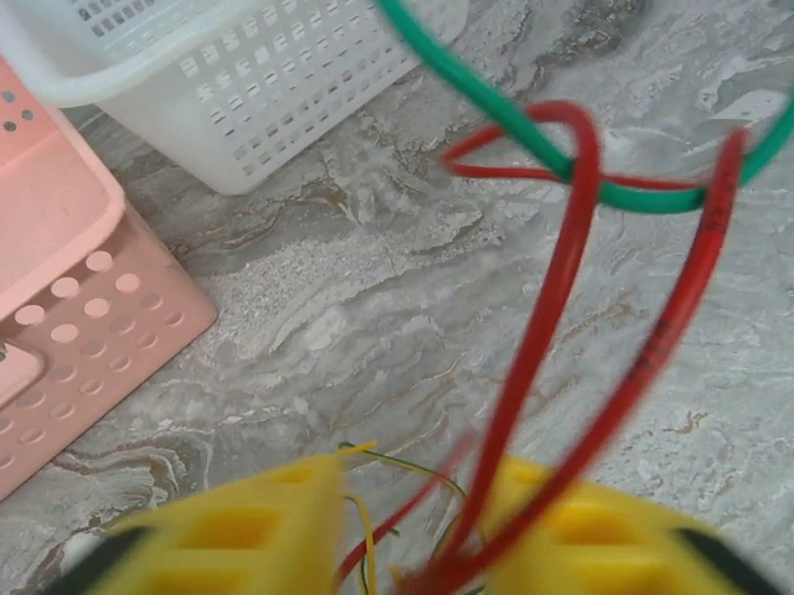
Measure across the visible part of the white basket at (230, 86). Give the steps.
True size ≈ 16.8 cm
Edges: (39, 97), (372, 97)
Size in pixels = 372 − 39 = 333 px
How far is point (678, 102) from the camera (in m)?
0.248
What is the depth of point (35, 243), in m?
0.306
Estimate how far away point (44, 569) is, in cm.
19.4
